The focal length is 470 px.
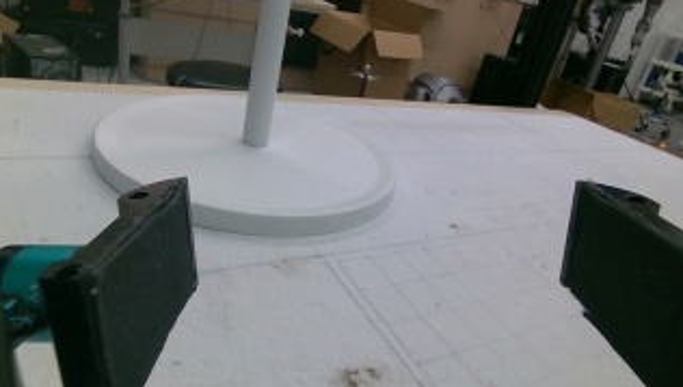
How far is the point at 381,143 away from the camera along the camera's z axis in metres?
0.429

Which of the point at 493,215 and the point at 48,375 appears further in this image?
the point at 493,215

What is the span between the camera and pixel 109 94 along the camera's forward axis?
1.314 feet

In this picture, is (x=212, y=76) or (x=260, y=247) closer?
(x=260, y=247)

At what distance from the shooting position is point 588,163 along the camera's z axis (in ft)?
1.699

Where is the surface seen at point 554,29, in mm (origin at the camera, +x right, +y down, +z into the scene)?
(659, -510, 1446)

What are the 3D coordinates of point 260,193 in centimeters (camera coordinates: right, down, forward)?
(-4.8, 0.0, 27.6)

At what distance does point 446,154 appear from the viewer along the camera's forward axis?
1.449 ft

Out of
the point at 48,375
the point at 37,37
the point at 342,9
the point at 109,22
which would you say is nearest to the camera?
the point at 48,375

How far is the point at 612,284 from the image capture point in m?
0.087

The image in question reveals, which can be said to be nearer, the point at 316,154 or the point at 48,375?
the point at 48,375

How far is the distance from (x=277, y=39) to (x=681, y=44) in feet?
19.215

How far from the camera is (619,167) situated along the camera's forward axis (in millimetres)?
527

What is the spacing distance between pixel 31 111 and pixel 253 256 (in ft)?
0.743

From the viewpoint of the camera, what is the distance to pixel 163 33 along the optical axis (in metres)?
1.877

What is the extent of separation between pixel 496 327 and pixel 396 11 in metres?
2.668

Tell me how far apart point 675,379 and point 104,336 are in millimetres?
83

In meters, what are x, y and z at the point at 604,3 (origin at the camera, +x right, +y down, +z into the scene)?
(1.857, -1.349, 3.296)

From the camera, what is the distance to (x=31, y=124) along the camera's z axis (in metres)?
0.317

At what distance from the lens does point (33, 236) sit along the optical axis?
0.216 metres

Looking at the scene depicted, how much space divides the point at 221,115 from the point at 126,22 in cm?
172.0

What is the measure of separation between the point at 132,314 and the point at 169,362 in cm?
11.3

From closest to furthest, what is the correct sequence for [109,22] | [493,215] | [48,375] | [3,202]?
[48,375], [3,202], [493,215], [109,22]
